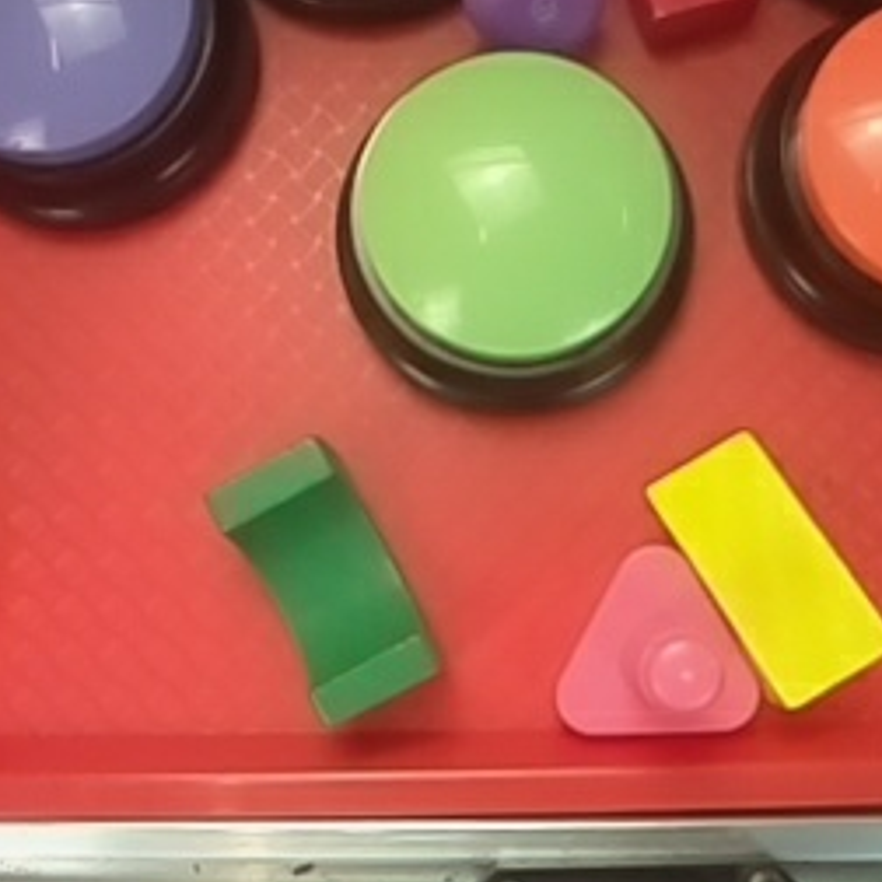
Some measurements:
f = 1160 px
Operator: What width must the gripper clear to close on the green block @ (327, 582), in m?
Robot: Best guess: 0.028 m.
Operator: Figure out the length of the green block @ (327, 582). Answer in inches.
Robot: It's 2.3 in long.
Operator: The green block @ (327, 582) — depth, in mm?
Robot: That's 262 mm.
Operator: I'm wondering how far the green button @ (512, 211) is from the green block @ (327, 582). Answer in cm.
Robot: Around 9.2 cm.
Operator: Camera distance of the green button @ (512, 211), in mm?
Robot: Close to 254 mm.
